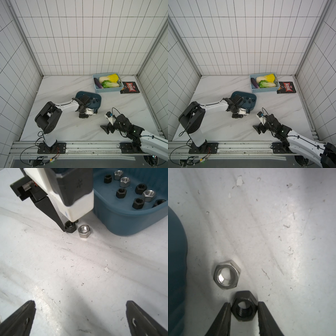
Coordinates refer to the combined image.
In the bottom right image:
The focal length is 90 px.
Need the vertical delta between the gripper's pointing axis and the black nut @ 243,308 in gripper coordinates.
Down 0.5 centimetres.
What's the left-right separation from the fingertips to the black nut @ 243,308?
Right 0.3 centimetres.
